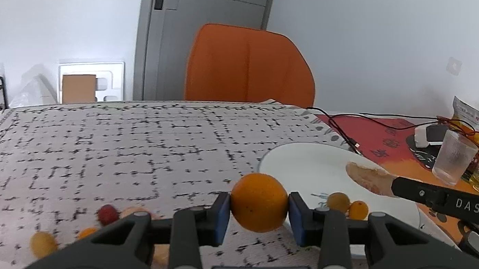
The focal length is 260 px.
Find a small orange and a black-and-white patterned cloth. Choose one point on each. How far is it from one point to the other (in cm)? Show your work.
Small orange: pixel (258, 196), depth ≈ 13.3 cm
Black-and-white patterned cloth: pixel (59, 161), depth ≈ 25.2 cm
Gap across the image ≈ 25.7 cm
Depth gap = 25.2 − 13.3 = 11.9 cm
Total distance = √(gap across the image² + depth gap²) = √(25.7² + 11.9²) = 28.3 cm
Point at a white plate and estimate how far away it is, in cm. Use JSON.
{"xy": [311, 170], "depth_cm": 34.7}
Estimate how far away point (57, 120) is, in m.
0.334
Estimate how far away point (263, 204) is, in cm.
13.1
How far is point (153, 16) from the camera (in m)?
1.378
